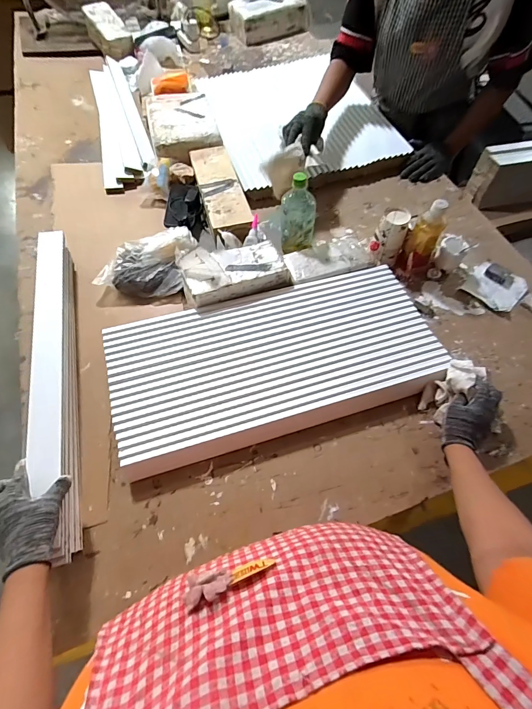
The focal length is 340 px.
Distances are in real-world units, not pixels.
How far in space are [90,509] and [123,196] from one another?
0.857 meters

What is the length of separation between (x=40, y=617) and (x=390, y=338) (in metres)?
0.746

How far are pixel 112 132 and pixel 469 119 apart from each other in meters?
1.166

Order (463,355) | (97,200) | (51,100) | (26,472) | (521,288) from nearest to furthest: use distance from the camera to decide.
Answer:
(26,472)
(463,355)
(521,288)
(97,200)
(51,100)

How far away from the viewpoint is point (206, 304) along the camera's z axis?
735 millimetres

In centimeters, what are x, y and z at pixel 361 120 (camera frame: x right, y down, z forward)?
(32.2, -78.9, 115.4)

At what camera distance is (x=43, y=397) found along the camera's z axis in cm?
59.0

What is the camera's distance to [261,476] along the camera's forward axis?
62.0 cm

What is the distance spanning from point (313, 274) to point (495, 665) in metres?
0.718

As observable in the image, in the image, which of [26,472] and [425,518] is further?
[425,518]

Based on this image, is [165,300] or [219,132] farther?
[219,132]

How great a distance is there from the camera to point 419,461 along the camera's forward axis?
2.117 feet

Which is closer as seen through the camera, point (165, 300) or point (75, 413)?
point (75, 413)

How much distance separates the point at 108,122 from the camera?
3.873 ft

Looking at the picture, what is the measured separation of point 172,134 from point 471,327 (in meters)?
0.999

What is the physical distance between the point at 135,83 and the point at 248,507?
63.04 inches

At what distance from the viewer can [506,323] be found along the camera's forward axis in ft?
2.623

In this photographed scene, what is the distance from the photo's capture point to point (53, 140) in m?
1.130

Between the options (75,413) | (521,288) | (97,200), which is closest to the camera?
(75,413)

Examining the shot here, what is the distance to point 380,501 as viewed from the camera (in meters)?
0.603

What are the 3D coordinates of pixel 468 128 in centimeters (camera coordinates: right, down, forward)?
(64.5, -72.0, 109.0)

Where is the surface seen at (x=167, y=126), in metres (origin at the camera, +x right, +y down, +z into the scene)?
(-0.303, -0.703, 1.052)

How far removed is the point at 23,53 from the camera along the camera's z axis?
4.857ft
